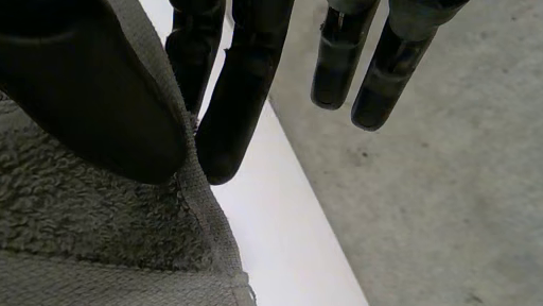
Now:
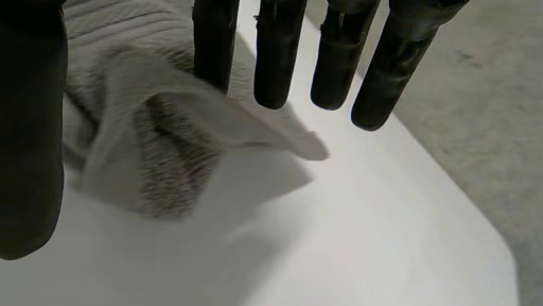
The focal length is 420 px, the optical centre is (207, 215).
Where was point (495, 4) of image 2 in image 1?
[519, 256]
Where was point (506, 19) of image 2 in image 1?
[528, 277]
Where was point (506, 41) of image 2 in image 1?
[523, 300]
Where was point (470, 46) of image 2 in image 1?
[482, 288]
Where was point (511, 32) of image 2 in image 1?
[531, 293]
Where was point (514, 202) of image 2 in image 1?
out of view
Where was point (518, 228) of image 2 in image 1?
out of view
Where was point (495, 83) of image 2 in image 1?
out of view
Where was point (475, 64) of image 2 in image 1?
out of view
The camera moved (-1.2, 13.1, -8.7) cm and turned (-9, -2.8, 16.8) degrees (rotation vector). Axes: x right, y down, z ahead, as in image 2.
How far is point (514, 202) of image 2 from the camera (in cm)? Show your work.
Same point in image 1: out of view, so can't triangulate
Depth: about 54.4 cm
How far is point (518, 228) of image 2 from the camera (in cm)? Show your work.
Same point in image 1: out of view, so can't triangulate
Depth: about 55.2 cm
